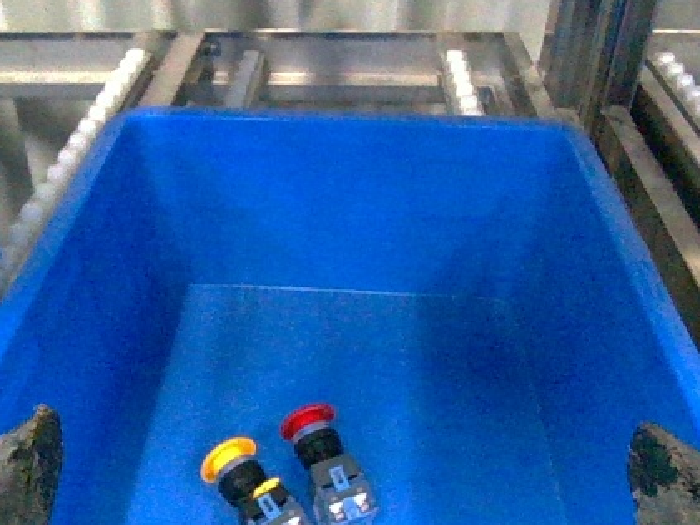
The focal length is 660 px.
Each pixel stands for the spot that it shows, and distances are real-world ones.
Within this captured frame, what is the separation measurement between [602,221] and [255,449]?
26.3 cm

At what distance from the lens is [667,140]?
33.53 inches

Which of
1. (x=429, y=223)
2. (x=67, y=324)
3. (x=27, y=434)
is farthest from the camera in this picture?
(x=429, y=223)

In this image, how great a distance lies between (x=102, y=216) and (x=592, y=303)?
321 millimetres

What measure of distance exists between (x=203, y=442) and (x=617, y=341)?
27.3cm

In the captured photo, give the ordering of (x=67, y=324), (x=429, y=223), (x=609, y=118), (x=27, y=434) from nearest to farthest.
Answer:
(x=27, y=434) → (x=67, y=324) → (x=429, y=223) → (x=609, y=118)

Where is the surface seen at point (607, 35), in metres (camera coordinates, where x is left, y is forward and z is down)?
(-0.322, 0.871, -0.285)

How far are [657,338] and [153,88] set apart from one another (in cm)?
69.3

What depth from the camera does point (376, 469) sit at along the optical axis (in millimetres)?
442

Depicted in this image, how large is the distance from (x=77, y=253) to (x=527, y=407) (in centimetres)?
33.5

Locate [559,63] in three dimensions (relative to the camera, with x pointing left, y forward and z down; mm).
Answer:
(-271, 896, -258)

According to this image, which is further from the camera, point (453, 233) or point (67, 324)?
point (453, 233)

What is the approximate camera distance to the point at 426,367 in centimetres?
52.4

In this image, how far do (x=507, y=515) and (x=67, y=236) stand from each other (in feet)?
1.063

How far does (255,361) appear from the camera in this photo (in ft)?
1.710

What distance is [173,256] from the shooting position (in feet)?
1.864

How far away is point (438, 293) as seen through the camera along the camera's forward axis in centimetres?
58.9

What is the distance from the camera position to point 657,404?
0.325 m

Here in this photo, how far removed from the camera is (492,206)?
1.769 feet

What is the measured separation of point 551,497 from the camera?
435 mm

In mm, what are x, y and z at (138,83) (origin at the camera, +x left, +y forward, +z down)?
(285, 880, -241)

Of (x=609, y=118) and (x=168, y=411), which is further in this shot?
(x=609, y=118)

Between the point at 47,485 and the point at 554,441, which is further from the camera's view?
the point at 554,441
